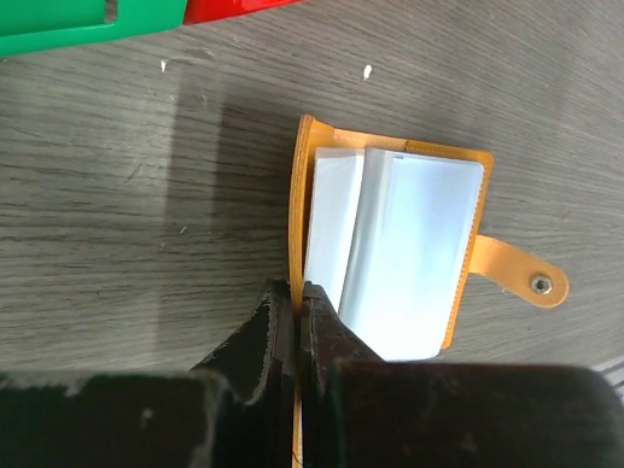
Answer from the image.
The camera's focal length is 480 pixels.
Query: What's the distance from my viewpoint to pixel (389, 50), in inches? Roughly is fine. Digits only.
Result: 7
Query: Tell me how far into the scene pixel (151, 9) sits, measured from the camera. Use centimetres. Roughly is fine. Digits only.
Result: 9
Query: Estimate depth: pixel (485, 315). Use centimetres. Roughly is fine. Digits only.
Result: 30
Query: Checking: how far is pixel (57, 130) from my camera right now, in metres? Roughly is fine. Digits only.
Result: 0.12
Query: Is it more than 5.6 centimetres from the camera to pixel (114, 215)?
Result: yes
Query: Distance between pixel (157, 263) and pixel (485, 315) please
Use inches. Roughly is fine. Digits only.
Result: 9
